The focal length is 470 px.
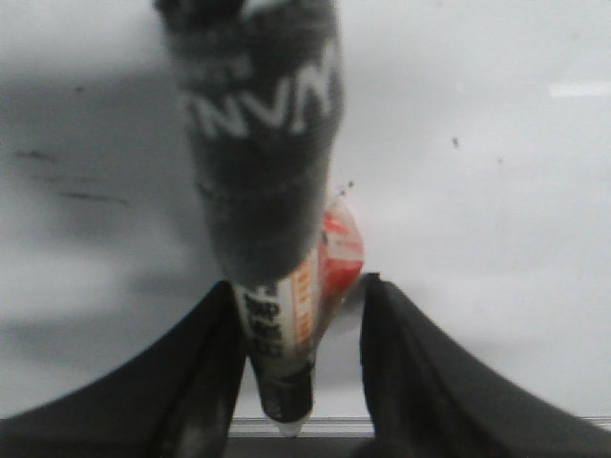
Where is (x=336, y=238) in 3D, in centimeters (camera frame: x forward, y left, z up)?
(10.3, -0.7, -0.7)

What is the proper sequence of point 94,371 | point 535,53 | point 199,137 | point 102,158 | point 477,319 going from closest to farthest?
point 199,137, point 535,53, point 102,158, point 477,319, point 94,371

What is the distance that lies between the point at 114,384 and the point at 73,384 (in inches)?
6.44

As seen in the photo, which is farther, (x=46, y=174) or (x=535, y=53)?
(x=46, y=174)

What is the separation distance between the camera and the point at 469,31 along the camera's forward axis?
0.266ft

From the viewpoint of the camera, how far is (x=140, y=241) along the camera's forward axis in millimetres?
129

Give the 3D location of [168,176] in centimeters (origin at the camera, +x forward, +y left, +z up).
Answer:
(10.8, 3.2, 0.7)

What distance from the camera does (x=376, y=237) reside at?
125 millimetres

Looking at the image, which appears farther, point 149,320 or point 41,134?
point 149,320

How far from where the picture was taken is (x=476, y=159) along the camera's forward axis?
0.102 m

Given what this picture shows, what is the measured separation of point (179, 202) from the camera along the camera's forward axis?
0.116 metres

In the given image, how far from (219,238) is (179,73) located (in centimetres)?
2.6

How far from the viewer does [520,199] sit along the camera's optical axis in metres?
0.110

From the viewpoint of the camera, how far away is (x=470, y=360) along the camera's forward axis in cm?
9.0

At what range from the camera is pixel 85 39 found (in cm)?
8.4

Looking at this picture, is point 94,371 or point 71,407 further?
point 94,371

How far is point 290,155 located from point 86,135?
67 millimetres

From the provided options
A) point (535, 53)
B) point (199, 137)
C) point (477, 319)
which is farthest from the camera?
point (477, 319)

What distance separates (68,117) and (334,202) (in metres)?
0.060

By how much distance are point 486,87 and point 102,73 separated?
0.237ft

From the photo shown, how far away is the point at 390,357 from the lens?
10.4 centimetres

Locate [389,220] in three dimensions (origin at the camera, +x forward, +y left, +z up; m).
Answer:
(0.120, -0.021, -0.003)
